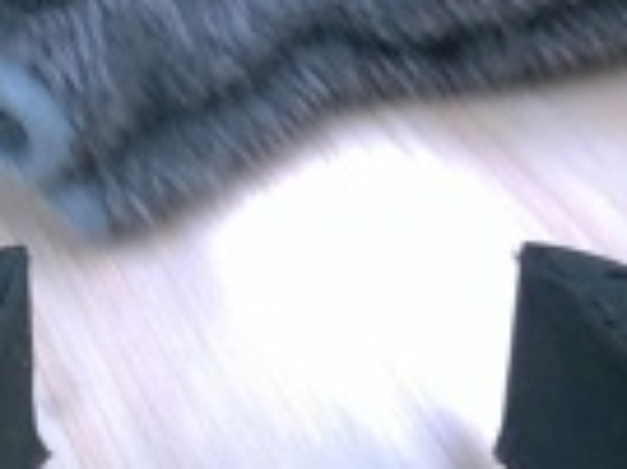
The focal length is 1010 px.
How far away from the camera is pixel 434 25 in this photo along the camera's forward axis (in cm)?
14.4

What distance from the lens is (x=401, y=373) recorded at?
13.4cm

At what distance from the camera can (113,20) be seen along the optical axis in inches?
5.26

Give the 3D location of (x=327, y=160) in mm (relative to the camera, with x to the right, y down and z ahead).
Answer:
(2, -11, 151)

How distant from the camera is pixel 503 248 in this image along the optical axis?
14.3 centimetres

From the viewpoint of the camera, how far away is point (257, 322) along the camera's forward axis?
13.8cm

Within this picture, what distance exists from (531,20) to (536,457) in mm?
72

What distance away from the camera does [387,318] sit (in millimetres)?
138

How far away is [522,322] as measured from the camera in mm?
98

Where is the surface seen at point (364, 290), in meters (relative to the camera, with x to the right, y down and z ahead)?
(0.006, 0.008, 0.140)

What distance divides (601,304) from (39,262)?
3.35 inches

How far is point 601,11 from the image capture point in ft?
0.485

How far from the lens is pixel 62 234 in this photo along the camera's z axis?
14.6cm

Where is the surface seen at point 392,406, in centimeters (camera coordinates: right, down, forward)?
(1.0, 2.2, 13.2)

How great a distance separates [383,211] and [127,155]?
0.121 feet
